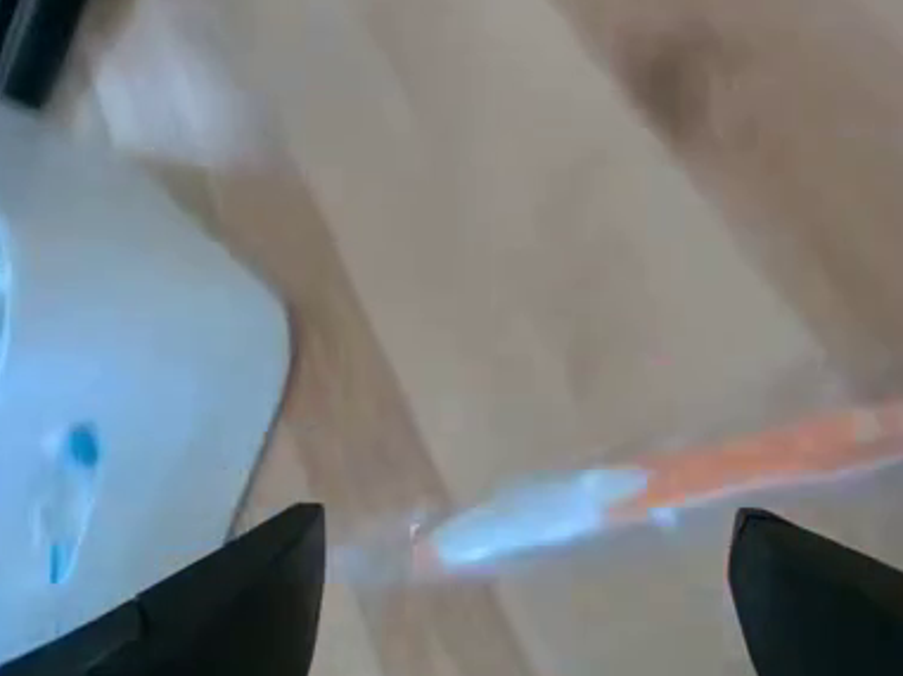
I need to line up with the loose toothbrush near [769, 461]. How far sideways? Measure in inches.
1.8 in right.
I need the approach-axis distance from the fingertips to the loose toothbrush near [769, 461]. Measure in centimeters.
Around 2.8 cm.
